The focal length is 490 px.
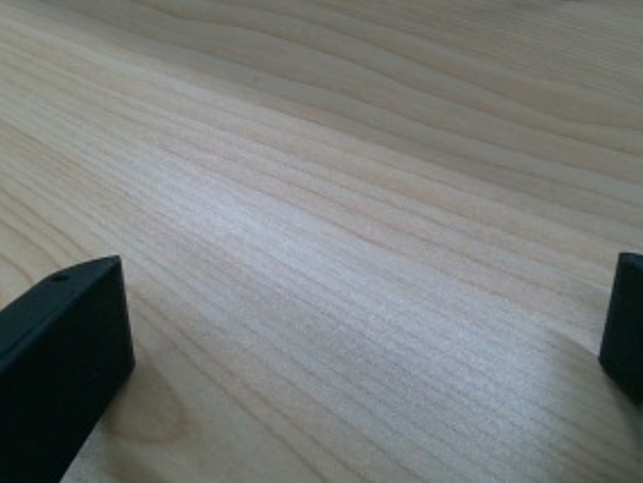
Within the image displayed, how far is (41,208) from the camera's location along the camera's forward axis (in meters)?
0.152

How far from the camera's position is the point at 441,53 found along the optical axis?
0.668ft

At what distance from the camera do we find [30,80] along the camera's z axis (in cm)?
18.9

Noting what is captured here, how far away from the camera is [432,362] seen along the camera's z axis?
124 millimetres

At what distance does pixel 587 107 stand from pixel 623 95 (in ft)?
0.060

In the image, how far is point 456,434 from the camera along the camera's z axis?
0.114 meters

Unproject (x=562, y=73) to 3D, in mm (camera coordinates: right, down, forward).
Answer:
(97, -68, 197)

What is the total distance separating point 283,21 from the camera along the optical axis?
0.708 feet

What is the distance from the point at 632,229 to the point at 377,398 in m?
0.097

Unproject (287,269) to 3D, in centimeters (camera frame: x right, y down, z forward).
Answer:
(-1.0, 0.8, 14.0)

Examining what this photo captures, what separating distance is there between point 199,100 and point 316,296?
9.5cm

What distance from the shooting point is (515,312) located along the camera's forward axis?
13.3 cm

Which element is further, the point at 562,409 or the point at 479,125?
the point at 479,125

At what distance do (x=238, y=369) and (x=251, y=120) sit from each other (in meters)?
0.093

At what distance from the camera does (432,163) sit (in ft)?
0.542

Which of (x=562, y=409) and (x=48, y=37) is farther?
(x=48, y=37)

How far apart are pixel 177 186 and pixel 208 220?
18mm

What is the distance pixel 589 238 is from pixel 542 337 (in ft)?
0.132

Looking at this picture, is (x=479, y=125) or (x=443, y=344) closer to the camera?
(x=443, y=344)

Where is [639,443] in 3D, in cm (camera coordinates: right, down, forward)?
(7.3, 4.6, 11.3)

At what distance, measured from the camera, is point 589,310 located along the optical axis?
0.438ft
